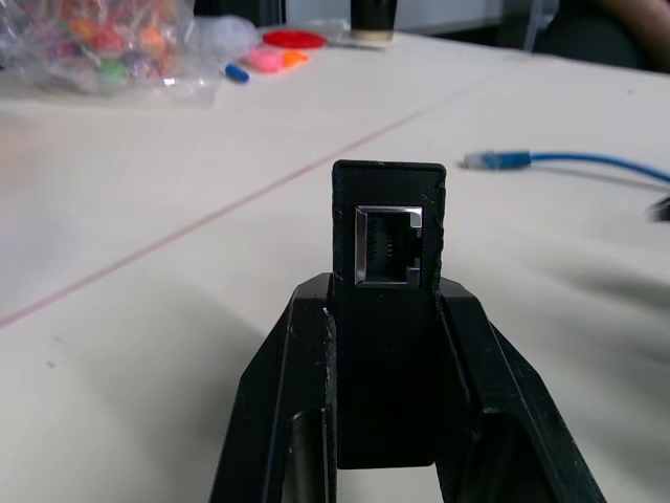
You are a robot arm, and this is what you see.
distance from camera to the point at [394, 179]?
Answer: 78 millimetres
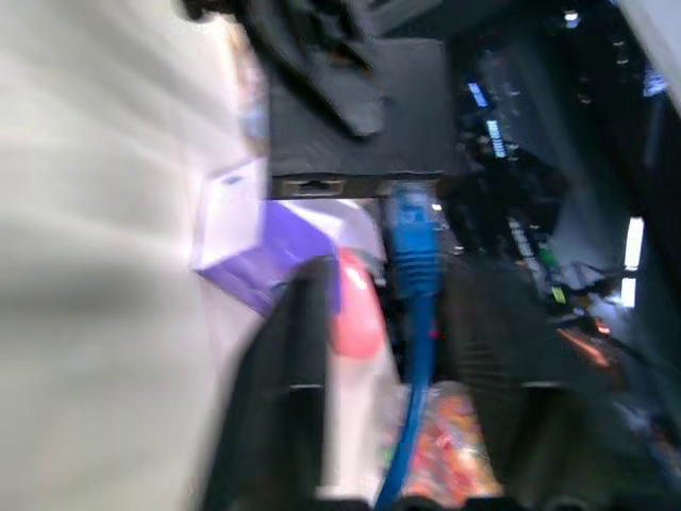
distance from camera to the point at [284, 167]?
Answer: 121 millimetres
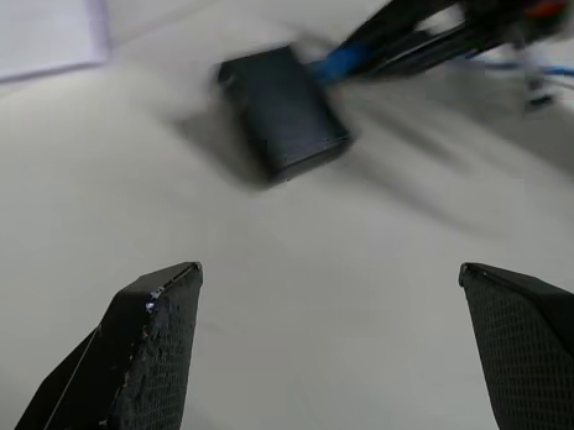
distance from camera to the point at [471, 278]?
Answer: 98 millimetres
